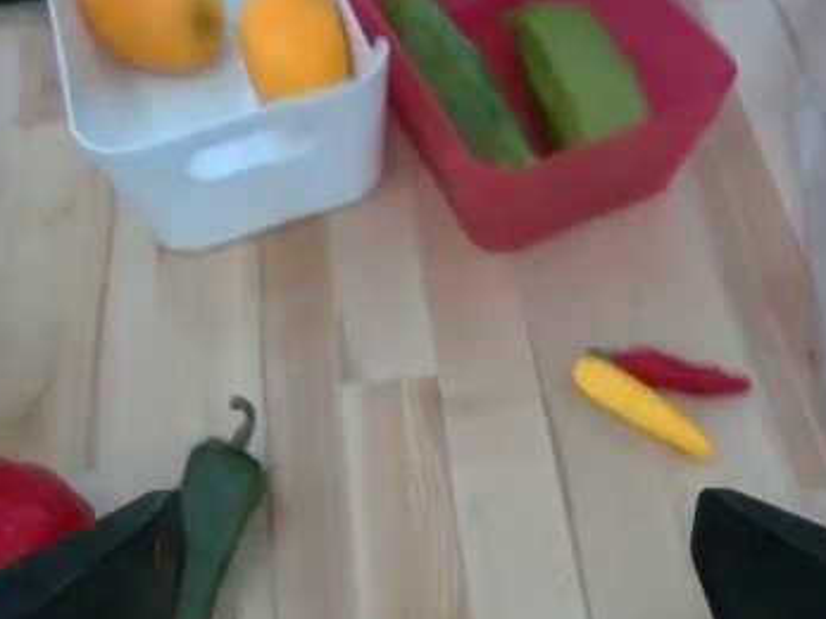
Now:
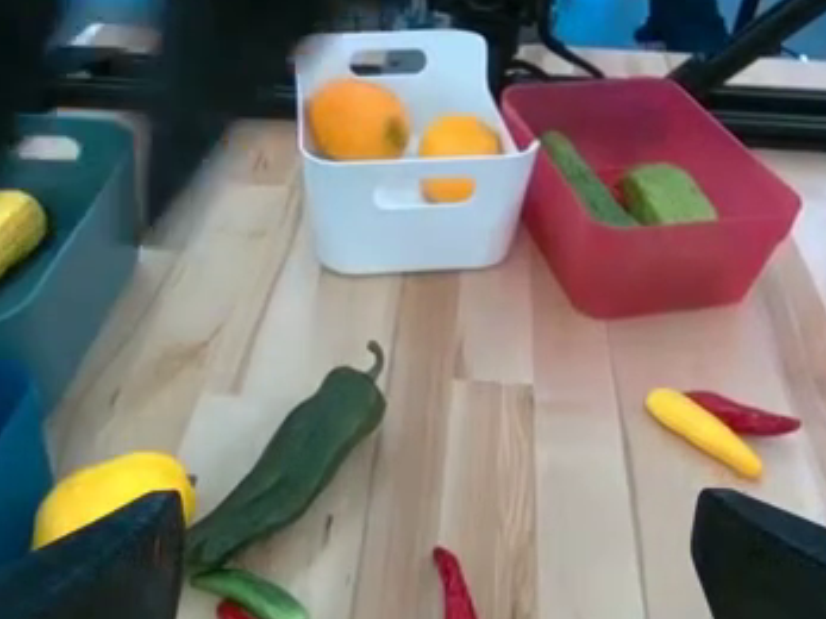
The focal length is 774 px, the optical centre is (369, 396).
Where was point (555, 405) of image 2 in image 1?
[467, 401]
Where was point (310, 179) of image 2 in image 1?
[109, 166]
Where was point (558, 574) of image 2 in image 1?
out of view
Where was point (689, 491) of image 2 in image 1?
[631, 490]
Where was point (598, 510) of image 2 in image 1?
[533, 542]
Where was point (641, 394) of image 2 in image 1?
[566, 363]
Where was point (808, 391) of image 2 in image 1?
[755, 304]
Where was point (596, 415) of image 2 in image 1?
[516, 402]
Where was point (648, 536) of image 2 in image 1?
[592, 565]
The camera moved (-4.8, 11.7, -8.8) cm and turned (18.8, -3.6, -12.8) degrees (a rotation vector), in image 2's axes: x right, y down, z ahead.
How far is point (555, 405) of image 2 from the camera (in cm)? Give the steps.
Match in image 1: (467, 401)
Lens distortion: small
Corrected for the turn = (467, 401) rotated by (-18.8, 3.6, 12.8) degrees = (491, 694)
Parallax in y = 694 - 405 = 289 px
Pixels from centre = 694 - 396 = 298 px
Depth = (focal length * move down - pixels from centre * move ahead) / parallax = (774 * 11.7 - 298 * (-8.8)) / 289 = (9055.8 - (-2622.4)) / 289 = 11678.2 / 289 = 40.4 cm
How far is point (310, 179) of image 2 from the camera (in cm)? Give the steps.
Match in image 1: (109, 166)
Lens distortion: small
Corrected for the turn = (109, 166) rotated by (-18.8, 3.6, 12.8) degrees = (200, 383)
Parallax in y = 383 - 179 = 204 px
Pixels from centre = 383 - 396 = -13 px
Depth = (focal length * move down - pixels from centre * move ahead) / parallax = (774 * 11.7 - (-13) * (-8.8)) / 204 = (9055.8 - 114.4) / 204 = 8941.4 / 204 = 43.8 cm
